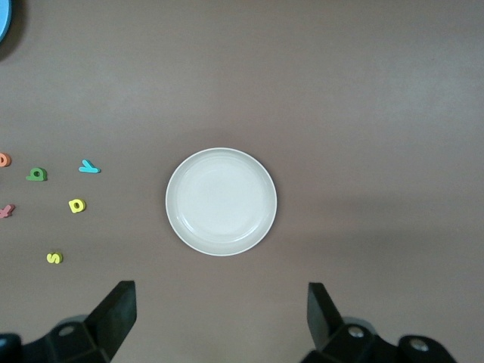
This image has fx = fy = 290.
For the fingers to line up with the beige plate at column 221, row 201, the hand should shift 2.8 cm left.
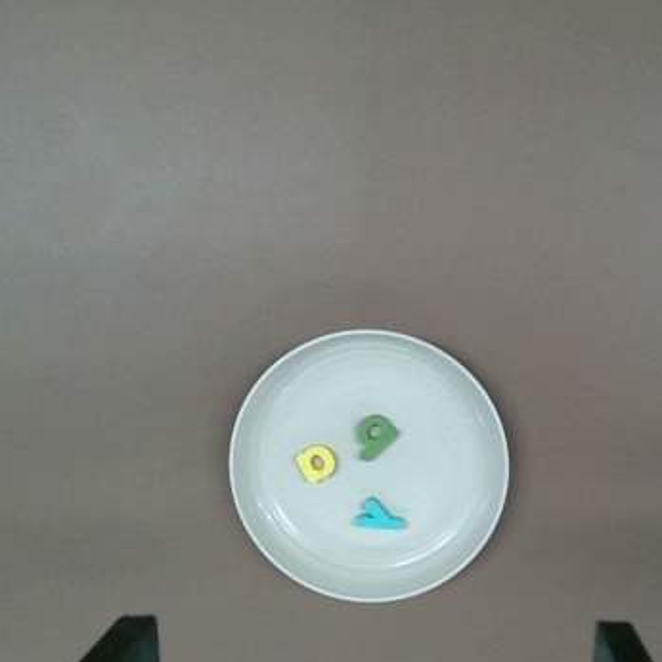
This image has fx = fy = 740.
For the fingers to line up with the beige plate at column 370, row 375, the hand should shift 3.0 cm left.
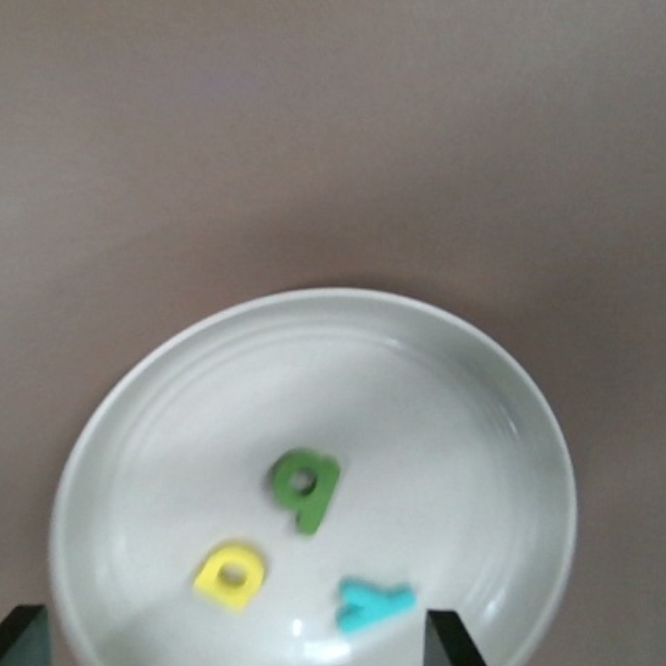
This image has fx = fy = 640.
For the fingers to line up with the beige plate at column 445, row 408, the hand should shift 7.5 cm right.
